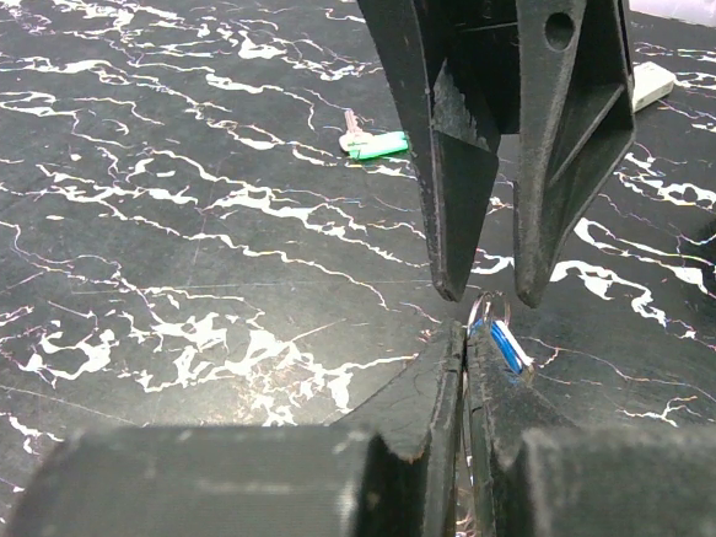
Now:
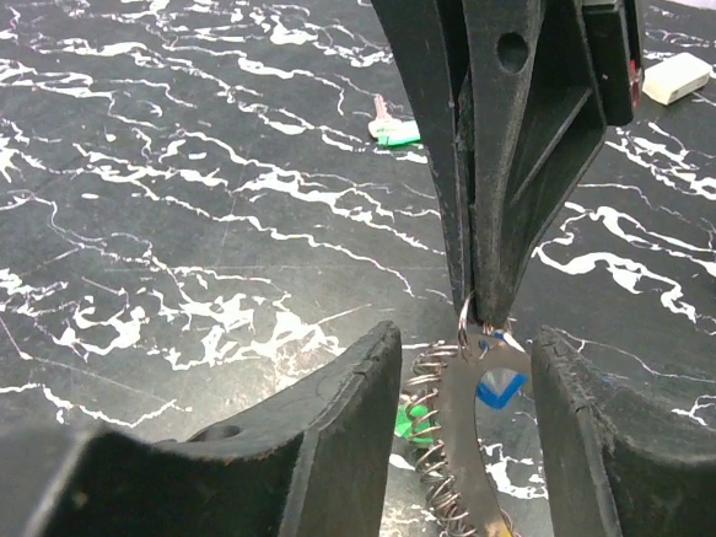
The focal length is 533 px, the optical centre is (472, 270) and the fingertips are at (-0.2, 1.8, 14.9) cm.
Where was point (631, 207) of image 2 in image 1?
[601, 214]
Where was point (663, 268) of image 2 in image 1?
[633, 274]
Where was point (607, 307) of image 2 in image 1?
[579, 315]
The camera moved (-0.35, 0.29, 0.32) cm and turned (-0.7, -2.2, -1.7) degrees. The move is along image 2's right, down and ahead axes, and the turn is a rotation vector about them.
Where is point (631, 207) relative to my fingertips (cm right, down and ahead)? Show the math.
Same point in image 1: (601, 214)
Lens distortion: small
Without the rotation = (601, 214) rotated by (0.7, 2.2, 1.7) degrees = (625, 211)
Disparity in x = 625 − 631 = -6 px, too small to triangulate
Estimated depth ≈ 35.6 cm
Right of the camera = (x − centre x) × depth ÷ focal length = (631 − 472) × 35.6 ÷ 533 = 10.6 cm
Down from the camera = (y − centre y) × depth ÷ focal length = (207 − 270) × 35.6 ÷ 533 = -4.2 cm
Offset = (right, down, depth) − fingertips = (10.6, -4.2, 35.6) − (-0.2, 1.8, 14.9) = (10.8, -6.0, 20.7) cm
Between the fingers? no
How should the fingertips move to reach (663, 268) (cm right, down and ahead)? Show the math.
Same point in image 1: (633, 274)
Lens distortion: small
Without the rotation = (633, 274) rotated by (0.7, 2.2, 1.7) degrees = (655, 273)
Disparity in x = 655 − 663 = -8 px, too small to triangulate
Estimated depth ≈ 32.5 cm
Right of the camera = (x − centre x) × depth ÷ focal length = (663 − 472) × 32.5 ÷ 533 = 11.6 cm
Down from the camera = (y − centre y) × depth ÷ focal length = (268 − 270) × 32.5 ÷ 533 = -0.1 cm
Offset = (right, down, depth) − fingertips = (11.6, -0.1, 32.5) − (-0.2, 1.8, 14.9) = (11.8, -1.9, 17.6) cm
Between the fingers? no
